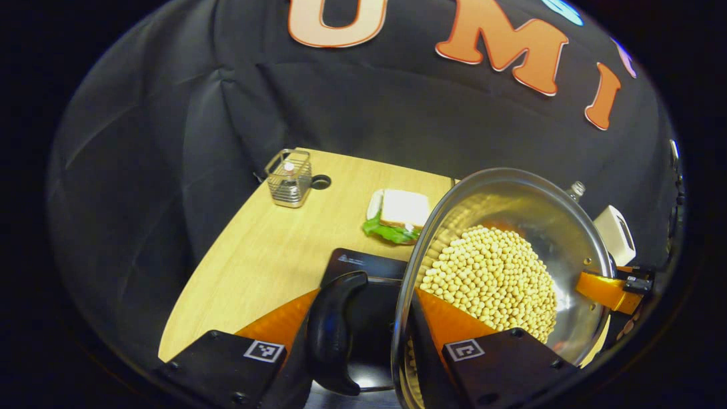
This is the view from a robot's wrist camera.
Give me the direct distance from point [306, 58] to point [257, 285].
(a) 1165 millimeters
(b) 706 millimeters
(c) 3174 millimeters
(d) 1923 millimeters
(b) 706 millimeters
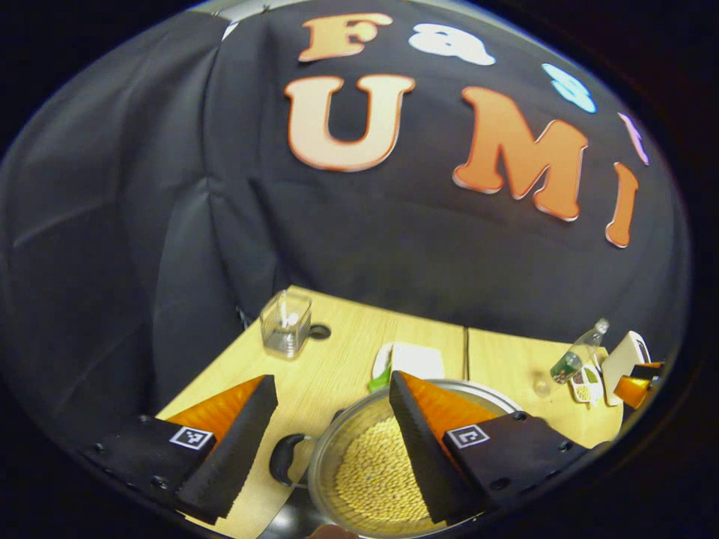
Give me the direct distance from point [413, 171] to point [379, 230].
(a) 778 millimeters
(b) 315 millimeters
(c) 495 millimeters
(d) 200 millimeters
(d) 200 millimeters
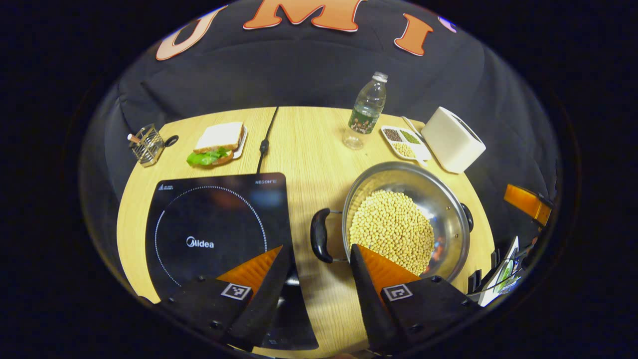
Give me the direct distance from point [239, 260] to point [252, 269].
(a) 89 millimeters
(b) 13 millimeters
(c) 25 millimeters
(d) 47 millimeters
(a) 89 millimeters
